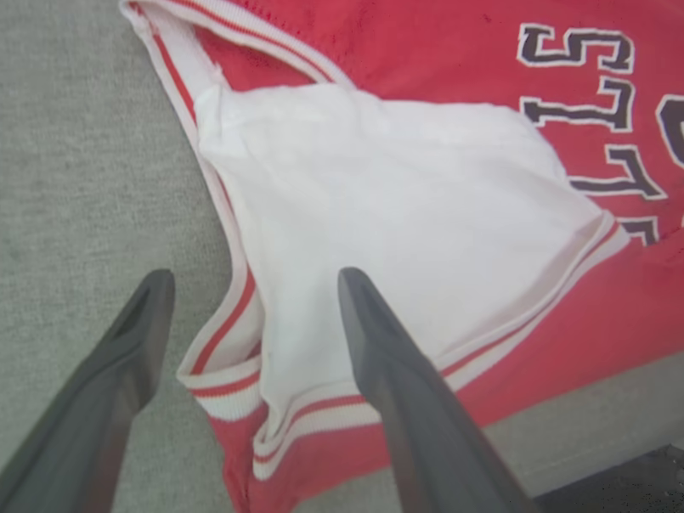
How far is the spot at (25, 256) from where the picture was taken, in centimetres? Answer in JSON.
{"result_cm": 11.9}

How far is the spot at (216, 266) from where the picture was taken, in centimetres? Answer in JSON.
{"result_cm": 13.9}

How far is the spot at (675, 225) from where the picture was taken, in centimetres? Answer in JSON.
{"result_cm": 20.8}

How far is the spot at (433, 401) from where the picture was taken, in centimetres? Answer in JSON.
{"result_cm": 7.2}

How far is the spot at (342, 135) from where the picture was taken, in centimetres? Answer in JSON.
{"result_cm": 15.1}

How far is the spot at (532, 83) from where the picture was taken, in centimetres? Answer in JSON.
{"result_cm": 19.4}

